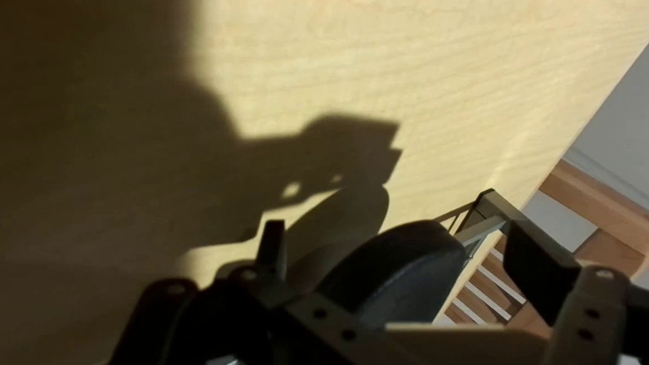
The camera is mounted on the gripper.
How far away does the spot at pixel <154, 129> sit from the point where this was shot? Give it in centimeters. 11.2 cm
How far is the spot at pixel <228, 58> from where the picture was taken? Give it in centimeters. 11.1 cm
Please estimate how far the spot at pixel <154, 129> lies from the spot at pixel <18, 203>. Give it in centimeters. 3.9 cm
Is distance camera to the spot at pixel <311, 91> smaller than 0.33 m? Yes
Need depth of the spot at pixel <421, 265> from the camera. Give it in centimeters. 16.9 cm
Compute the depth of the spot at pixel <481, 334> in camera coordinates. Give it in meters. 0.094 m
